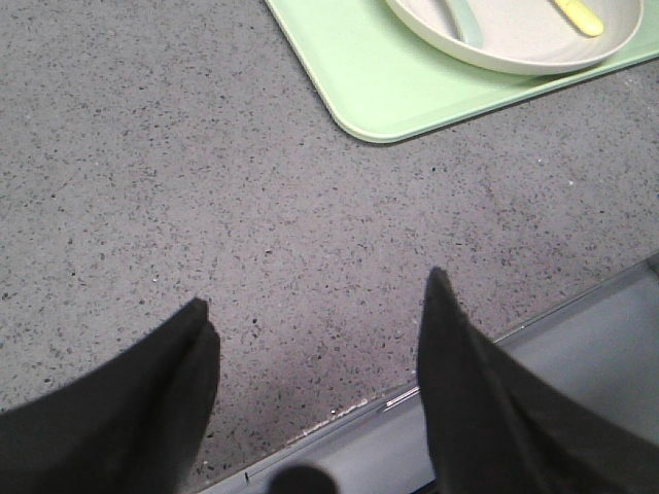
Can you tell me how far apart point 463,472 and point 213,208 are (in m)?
0.24

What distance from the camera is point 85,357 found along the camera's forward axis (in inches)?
9.99

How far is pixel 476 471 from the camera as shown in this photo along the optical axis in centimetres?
8.7

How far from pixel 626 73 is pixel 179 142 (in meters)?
0.35

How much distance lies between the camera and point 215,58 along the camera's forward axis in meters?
0.36

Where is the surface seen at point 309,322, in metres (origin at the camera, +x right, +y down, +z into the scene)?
(-0.012, 0.054, 0.276)

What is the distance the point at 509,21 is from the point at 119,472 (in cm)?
42.9

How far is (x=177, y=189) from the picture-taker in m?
0.31

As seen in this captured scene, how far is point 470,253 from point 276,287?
12.0 cm

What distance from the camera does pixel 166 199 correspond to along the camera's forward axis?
30.3 centimetres

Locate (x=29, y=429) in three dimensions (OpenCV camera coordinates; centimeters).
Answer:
(-4.0, 2.7, 6.7)

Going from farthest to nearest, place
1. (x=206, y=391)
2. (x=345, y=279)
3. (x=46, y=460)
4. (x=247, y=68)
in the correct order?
(x=247, y=68) → (x=345, y=279) → (x=206, y=391) → (x=46, y=460)

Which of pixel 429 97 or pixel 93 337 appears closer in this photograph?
pixel 93 337

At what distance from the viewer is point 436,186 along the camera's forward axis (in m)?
0.33

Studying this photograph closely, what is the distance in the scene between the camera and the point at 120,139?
319 millimetres

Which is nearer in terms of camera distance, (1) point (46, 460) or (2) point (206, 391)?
(1) point (46, 460)

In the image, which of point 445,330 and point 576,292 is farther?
point 576,292

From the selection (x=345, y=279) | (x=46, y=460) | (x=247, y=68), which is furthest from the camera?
(x=247, y=68)

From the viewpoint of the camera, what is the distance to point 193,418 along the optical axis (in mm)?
99

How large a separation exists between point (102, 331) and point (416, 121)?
235 mm

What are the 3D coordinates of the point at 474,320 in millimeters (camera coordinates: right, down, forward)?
(82, 55, 288)

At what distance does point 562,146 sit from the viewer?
1.183 feet
